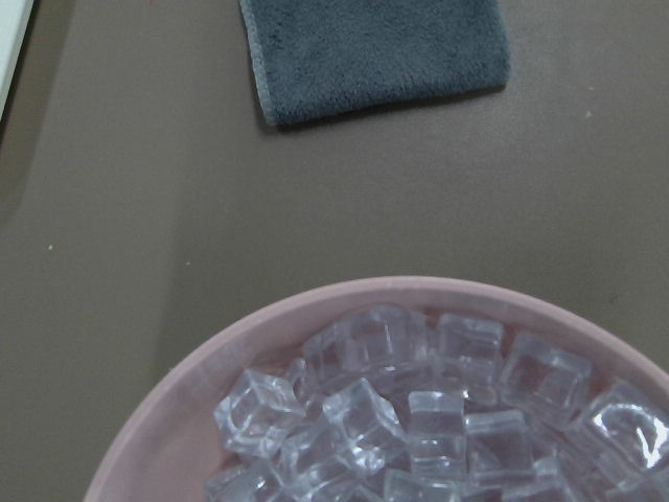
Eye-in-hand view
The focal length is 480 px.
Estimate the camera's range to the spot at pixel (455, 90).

0.235 meters

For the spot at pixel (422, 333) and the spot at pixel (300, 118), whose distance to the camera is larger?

the spot at pixel (300, 118)

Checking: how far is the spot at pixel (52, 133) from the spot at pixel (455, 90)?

0.212 meters

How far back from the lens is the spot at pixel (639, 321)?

0.223 meters

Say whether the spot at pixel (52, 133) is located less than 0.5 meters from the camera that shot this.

yes

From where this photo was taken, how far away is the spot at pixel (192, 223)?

0.248 meters

